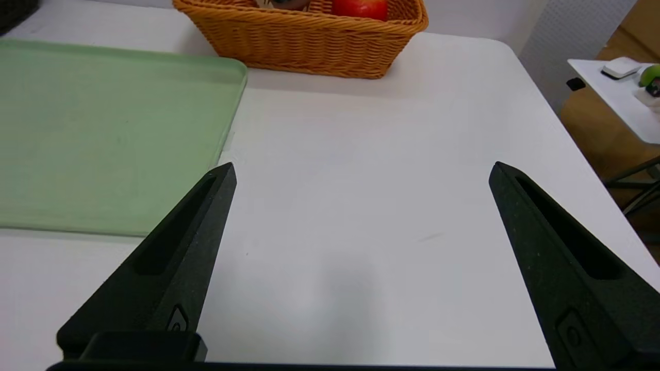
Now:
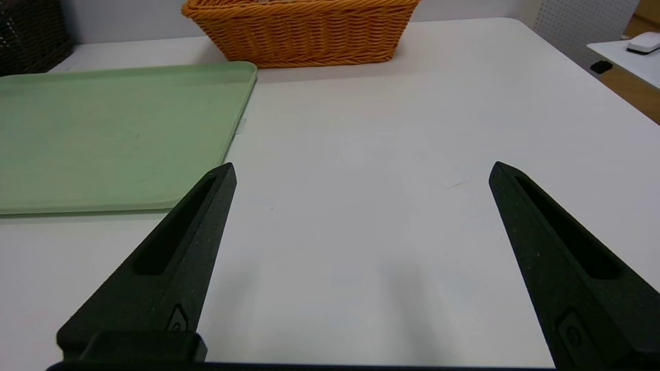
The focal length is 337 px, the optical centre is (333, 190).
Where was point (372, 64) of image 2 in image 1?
[364, 79]
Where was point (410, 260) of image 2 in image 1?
[381, 315]
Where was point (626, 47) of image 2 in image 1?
[601, 69]
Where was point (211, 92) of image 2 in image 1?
[198, 91]
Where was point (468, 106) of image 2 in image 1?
[450, 146]
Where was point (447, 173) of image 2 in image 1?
[422, 222]
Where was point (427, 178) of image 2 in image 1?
[404, 226]
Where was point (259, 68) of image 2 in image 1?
[248, 67]
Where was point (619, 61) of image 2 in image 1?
[592, 83]
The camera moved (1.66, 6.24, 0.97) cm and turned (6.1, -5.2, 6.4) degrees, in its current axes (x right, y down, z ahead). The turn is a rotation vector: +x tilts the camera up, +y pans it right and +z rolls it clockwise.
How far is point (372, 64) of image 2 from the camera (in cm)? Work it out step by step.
Match in image 1: (364, 79)
Lens distortion: small
Without the rotation = (364, 79) rotated by (-6.1, 5.2, -6.4) degrees = (383, 112)
Disparity in y = 112 - 64 = 48 px
Pixels from centre = 112 - 190 = -78 px
Depth = (focal length * move down - pixels from centre * move ahead) / disparity = (337 * 6.24 - (-78) * 0.97) / 48 = (2102.88 - (-75.66)) / 48 = 2178.54 / 48 = 45.4 cm
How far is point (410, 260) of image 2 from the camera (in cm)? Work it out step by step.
Match in image 1: (381, 315)
Lens distortion: small
Without the rotation = (381, 315) rotated by (-6.1, 5.2, -6.4) degrees = (432, 352)
Disparity in y = 352 - 260 = 92 px
Pixels from centre = 352 - 190 = 162 px
Depth = (focal length * move down - pixels from centre * move ahead) / disparity = (337 * 6.24 - 162 * 0.97) / 92 = (2102.88 - 157.14) / 92 = 1945.74 / 92 = 21.1 cm
